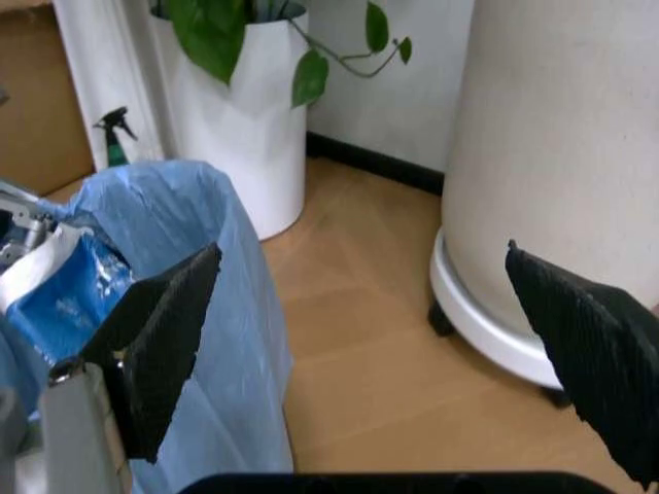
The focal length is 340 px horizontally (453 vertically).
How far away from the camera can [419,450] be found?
1.799 feet

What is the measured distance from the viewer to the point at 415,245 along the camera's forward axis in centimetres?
89.6

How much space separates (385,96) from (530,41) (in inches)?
26.45

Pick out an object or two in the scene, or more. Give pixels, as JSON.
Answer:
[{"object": "bin", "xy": [243, 340]}]

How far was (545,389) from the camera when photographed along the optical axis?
0.62 m

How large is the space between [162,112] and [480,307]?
3.223 feet

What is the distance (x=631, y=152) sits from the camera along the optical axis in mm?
364

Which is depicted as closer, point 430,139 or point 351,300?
point 351,300

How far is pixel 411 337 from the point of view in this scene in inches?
27.49

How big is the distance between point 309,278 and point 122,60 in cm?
66.9

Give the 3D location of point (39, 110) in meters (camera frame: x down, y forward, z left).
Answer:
(-0.306, 0.951, 0.828)

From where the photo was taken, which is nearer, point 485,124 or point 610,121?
point 610,121

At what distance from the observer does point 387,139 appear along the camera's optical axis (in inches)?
43.14

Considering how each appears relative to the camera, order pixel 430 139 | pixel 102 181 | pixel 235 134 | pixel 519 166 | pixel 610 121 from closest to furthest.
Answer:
pixel 102 181
pixel 610 121
pixel 519 166
pixel 235 134
pixel 430 139

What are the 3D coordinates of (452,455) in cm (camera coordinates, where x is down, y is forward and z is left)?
(24.9, 54.3, -20.6)

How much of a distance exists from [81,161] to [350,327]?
99.4cm

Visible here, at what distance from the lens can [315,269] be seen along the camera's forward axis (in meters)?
0.83

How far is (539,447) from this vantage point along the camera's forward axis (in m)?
0.55
